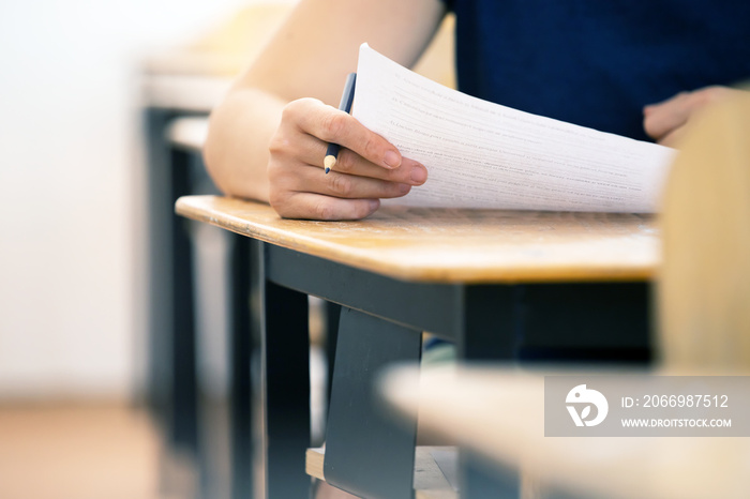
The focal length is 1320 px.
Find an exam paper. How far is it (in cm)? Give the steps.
Location: (504, 150)
Endpoints: (356, 105), (658, 195)
Size in the image = sqrt((658 - 356)^2 + (195 - 105)^2) = 315 px
Real size ≈ 22.0 cm
Distance from the camera = focal length * real size / size in the image = 1320 * 22.0 / 315 = 92.2 cm
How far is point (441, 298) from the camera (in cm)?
79.6
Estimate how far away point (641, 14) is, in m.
1.19
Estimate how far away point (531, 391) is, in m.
0.76
